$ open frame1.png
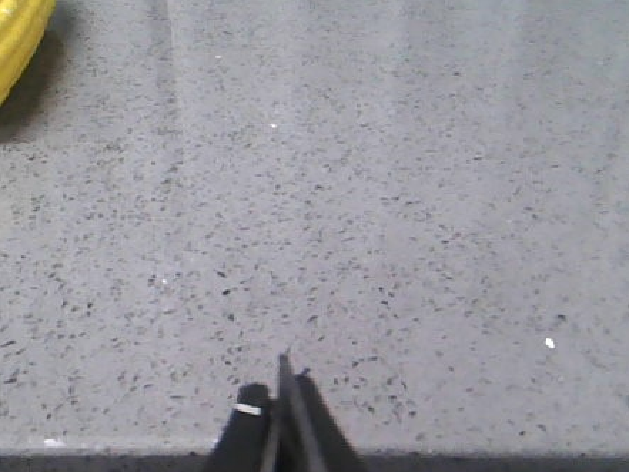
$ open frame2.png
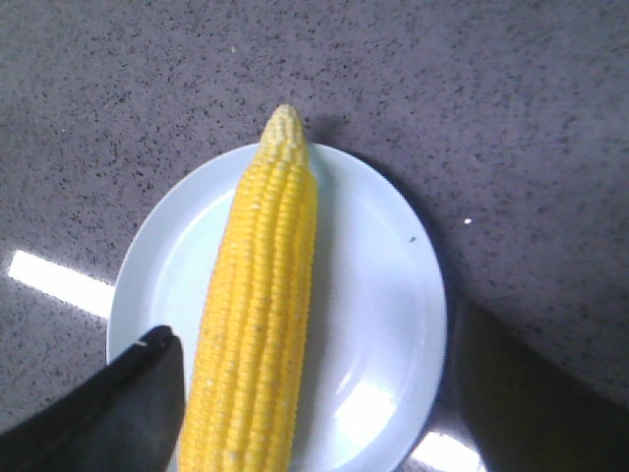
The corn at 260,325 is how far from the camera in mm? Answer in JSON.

{"value_mm": 202}

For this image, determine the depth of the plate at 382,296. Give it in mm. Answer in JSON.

{"value_mm": 225}

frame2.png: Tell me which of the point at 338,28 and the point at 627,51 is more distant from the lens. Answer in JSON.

{"value": "point at 338,28"}

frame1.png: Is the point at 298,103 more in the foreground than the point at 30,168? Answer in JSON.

{"value": false}

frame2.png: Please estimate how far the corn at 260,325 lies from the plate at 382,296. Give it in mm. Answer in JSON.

{"value_mm": 60}

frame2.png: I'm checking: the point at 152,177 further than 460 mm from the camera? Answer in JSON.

{"value": false}

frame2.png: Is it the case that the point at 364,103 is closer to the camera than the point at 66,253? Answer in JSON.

{"value": true}

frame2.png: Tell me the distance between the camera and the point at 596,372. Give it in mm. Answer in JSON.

{"value_mm": 192}

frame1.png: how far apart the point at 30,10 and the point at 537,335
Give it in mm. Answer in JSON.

{"value_mm": 259}

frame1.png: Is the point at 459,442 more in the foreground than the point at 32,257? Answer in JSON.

{"value": true}

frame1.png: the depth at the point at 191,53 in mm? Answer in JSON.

{"value_mm": 362}

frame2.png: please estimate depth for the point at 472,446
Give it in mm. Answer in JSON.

{"value_mm": 202}

